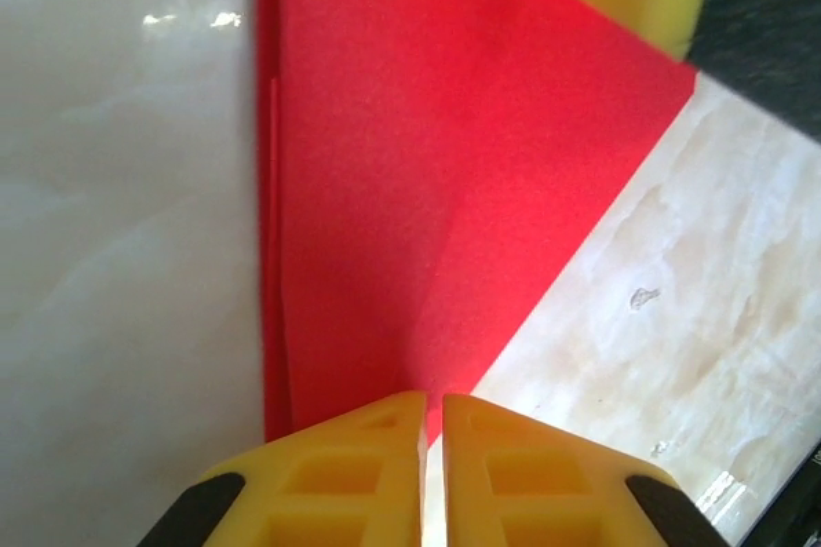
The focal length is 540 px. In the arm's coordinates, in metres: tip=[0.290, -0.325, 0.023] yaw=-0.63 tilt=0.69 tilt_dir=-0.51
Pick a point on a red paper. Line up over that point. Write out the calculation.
Red paper: pixel (466, 116)
Where the gripper would land: (411, 397)
Gap right in the picture ≈ 0.011 m
Gap up in the picture ≈ 0.050 m
Picture right, in the arm's axes = (cos(yaw), sin(yaw)) = (cos(-0.63), sin(-0.63)) = (0.808, -0.589)
Picture up, in the arm's axes = (-sin(yaw), cos(yaw)) = (0.589, 0.808)
Move = gap right × picture right + gap up × picture up = 0.011 × (0.808, -0.589) + 0.050 × (0.589, 0.808) = (0.038, 0.034) m
Goal = tip + move = (0.290, -0.325) + (0.038, 0.034) = (0.328, -0.291) m
Length of the move = √(0.038² + 0.034²) = 0.051 m
Lined up to begin with (within 0.02 m)? 0.051 ≥ 0.02, so no
